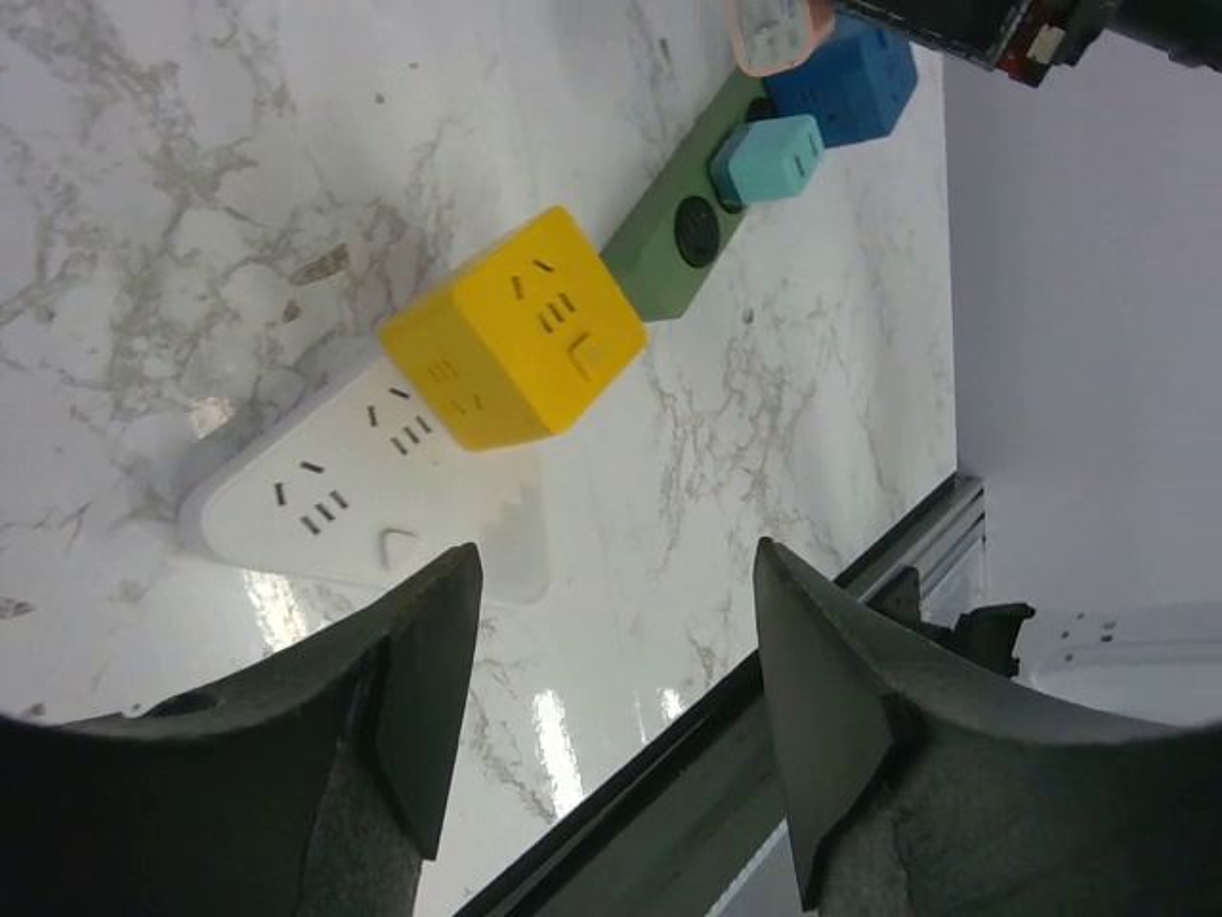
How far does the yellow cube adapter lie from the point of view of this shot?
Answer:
~0.238 meters
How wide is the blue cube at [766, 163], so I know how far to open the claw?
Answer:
~0.056 meters
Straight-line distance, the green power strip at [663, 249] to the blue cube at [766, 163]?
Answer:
~0.066 meters
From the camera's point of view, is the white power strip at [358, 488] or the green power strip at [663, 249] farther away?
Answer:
The green power strip
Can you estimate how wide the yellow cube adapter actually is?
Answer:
~0.080 meters
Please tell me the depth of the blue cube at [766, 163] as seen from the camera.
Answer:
~0.370 meters
